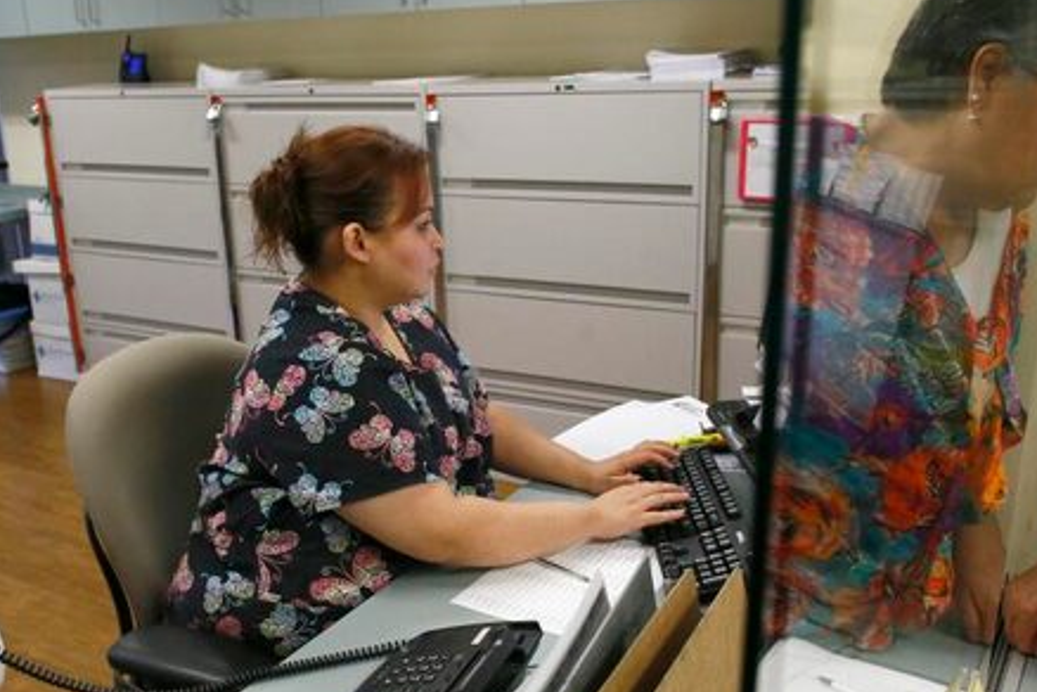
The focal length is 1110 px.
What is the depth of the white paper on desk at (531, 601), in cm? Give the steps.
Edges: (451, 601), (594, 584)
True size ~ 19.5 cm
Size in pixels = sqrt((594 - 451)**2 + (601 - 584)**2) = 144 px
Distance from the camera = focal length * true size / size in pixels = 1110 * 19.5 / 144 = 150.3 cm
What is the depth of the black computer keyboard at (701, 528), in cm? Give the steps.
Edges: (708, 446), (703, 602)
True size ~ 22.6 cm
Size in pixels = sqrt((708 - 703)**2 + (602 - 446)**2) = 156 px
Distance from the camera = focal length * true size / size in pixels = 1110 * 22.6 / 156 = 160.8 cm
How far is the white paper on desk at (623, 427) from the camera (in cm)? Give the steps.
Edges: (558, 441), (707, 405)
True size ~ 29.2 cm
Size in pixels = sqrt((707 - 558)**2 + (441 - 405)**2) = 153 px
Distance from the camera = focal length * true size / size in pixels = 1110 * 29.2 / 153 = 211.8 cm
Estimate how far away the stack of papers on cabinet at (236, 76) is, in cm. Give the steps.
Edges: (194, 73), (268, 80)
True size ~ 29.4 cm
Size in pixels = sqrt((268 - 194)**2 + (80 - 73)**2) = 74 px
Distance from the camera = focal length * true size / size in pixels = 1110 * 29.4 / 74 = 441.0 cm
